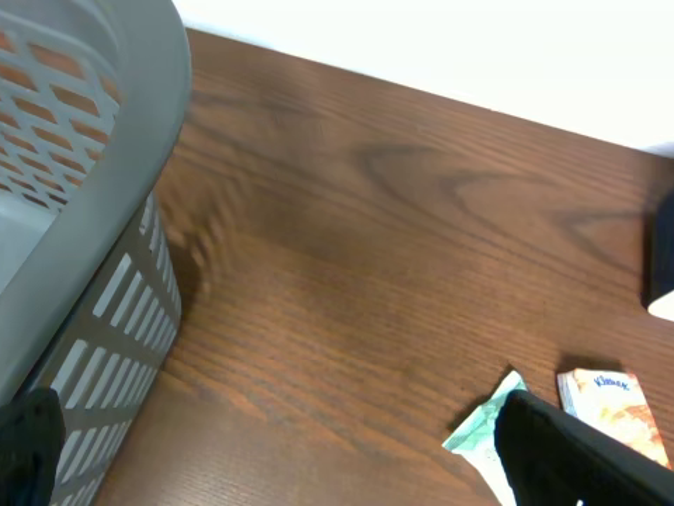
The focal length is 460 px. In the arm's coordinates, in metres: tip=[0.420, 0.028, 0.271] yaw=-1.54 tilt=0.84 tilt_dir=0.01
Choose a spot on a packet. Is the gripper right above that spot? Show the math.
Packet: pixel (468, 443)
Spot straight below the gripper: (263, 431)
Error right in the picture ≈ 0.160 m
Error up in the picture ≈ -0.008 m
Picture right, in the arm's axes = (cos(yaw), sin(yaw)) = (cos(-1.54), sin(-1.54)) = (0.031, -1.000)
Picture up, in the arm's axes = (-sin(yaw), cos(yaw)) = (1.000, 0.031)
Move = error right × picture right + error up × picture up = 0.160 × (0.031, -1.000) + (-0.008) × (1.000, 0.031) = (-0.003, -0.160) m
Target = tip + move = (0.420, 0.028) + (-0.003, -0.160) = (0.417, -0.132) m
Distance to move = √((-0.003)² + (-0.160)²) = 0.160 m
Lined up (within 0.02 m)? 0.160 ≥ 0.02, so no
